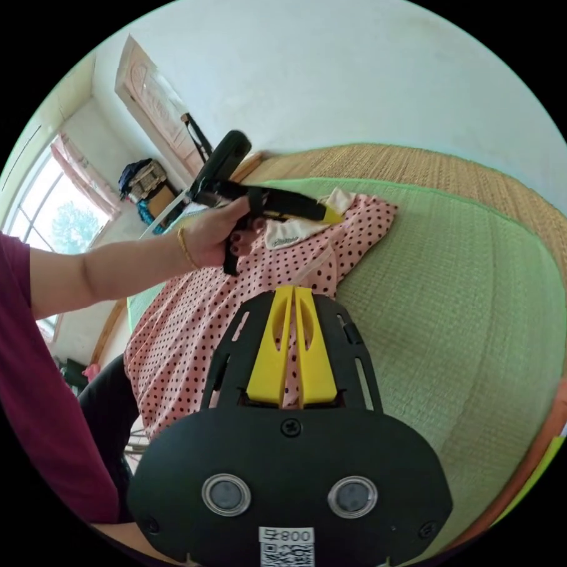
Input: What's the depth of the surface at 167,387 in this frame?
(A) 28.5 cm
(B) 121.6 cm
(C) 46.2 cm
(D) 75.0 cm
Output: A
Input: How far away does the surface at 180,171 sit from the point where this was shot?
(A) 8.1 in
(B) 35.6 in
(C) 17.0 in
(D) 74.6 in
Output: D
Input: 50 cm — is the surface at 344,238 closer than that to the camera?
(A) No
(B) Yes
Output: B
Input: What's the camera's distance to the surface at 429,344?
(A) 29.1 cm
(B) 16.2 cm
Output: B
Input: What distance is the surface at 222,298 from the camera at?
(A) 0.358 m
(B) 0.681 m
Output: A
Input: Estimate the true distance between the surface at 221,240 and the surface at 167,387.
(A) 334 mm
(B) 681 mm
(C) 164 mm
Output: A
